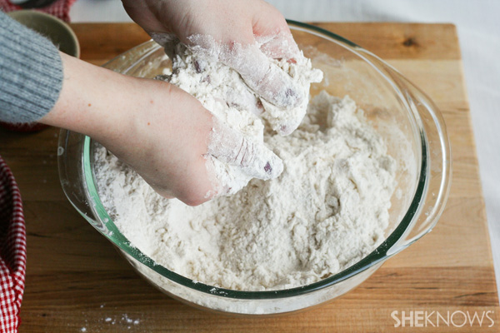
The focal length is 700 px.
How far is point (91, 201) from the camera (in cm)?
50.0
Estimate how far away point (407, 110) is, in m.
0.568
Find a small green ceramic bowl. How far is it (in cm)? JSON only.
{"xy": [50, 29], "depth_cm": 65.5}
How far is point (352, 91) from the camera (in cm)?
61.5
